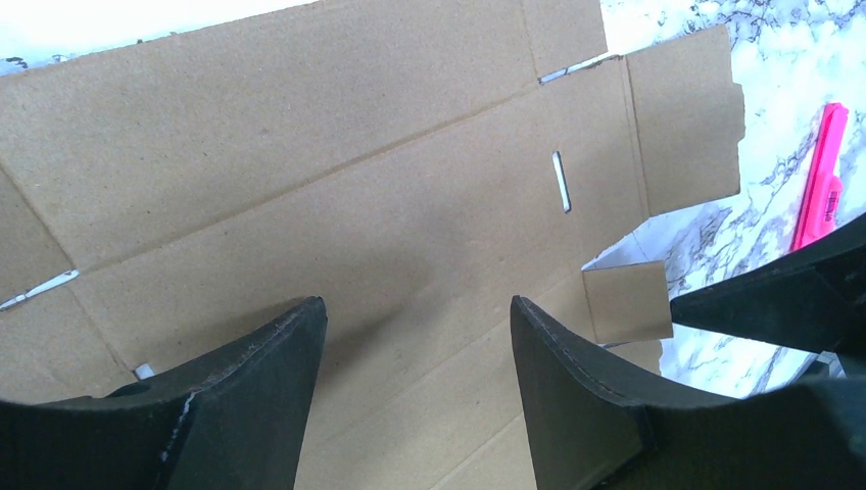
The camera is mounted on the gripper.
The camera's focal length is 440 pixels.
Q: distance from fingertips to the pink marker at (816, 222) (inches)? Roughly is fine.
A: approx. 14 inches
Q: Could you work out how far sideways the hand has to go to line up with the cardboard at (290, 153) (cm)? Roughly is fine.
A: 4 centimetres left
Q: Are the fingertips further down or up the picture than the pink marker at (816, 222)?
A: down
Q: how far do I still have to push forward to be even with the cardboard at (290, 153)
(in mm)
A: approx. 31 millimetres
